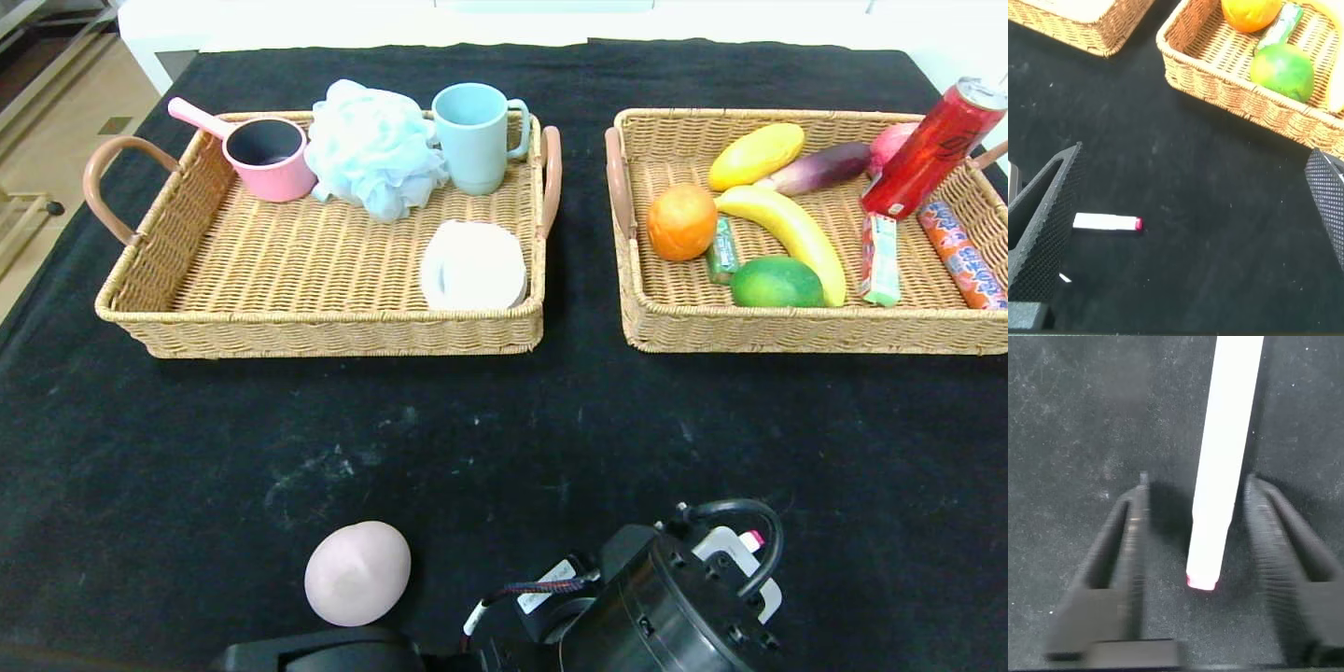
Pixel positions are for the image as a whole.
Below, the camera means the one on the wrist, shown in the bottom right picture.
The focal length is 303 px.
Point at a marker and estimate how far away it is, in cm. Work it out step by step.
Position in the image: (1219, 457)
Opposite edges: (1200, 457), (1241, 464)
Apparent size = √((1241 − 1200)² + (464 − 457)²) = 42 px
Actual size ≈ 1.7 cm
Distance = focal length × actual size / apparent size = 303 × 1.7 / 42 = 12.3 cm
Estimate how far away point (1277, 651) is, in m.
0.136
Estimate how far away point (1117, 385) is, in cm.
12.2
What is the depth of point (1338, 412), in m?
0.117
